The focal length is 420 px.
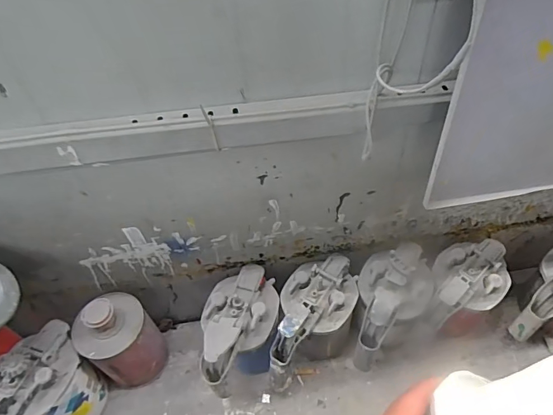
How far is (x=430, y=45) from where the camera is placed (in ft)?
1.313

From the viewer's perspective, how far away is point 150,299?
2.308 ft

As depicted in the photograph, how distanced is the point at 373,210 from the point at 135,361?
423 millimetres

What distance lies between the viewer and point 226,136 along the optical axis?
1.400ft

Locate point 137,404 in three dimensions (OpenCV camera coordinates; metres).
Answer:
(-0.224, 0.318, 0.684)

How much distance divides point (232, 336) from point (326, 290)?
151mm

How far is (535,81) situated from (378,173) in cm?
21.3

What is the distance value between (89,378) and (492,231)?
26.69 inches

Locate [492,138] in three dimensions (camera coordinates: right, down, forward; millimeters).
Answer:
(224, -71, 417)

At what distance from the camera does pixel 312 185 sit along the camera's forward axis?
21.34 inches

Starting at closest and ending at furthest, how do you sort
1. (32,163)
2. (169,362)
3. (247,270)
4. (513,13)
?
1. (513,13)
2. (32,163)
3. (247,270)
4. (169,362)

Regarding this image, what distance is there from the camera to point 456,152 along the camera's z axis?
16.47 inches

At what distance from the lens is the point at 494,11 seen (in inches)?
12.42

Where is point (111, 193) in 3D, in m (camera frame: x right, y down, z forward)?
(-0.191, -0.017, 0.495)

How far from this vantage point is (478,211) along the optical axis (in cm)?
63.6

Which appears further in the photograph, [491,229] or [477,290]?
[491,229]

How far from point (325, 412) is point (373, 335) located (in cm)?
16.1

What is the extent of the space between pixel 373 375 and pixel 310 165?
0.397 metres

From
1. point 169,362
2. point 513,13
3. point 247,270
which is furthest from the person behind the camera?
point 169,362

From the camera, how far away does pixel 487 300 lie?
0.609m

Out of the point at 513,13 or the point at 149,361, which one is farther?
the point at 149,361

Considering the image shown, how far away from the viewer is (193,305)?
2.429 ft
